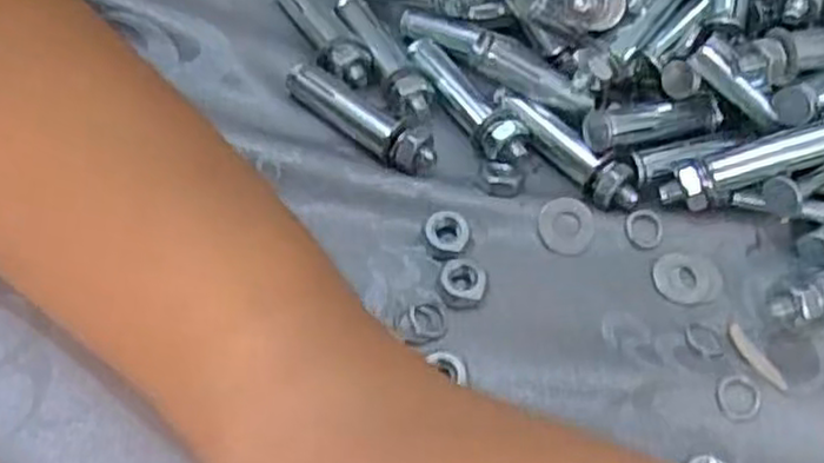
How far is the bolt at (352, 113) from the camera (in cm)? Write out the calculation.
Edge pixels: (286, 78), (435, 162)
Actual size ≈ 5.3 cm
Apparent size = √((435 − 286)² + (162 − 78)²) = 171 px
Focal length ≈ 860 px
Distance = focal length × actual size ÷ apparent size = 860 × 5.3 ÷ 171 = 26.7 cm
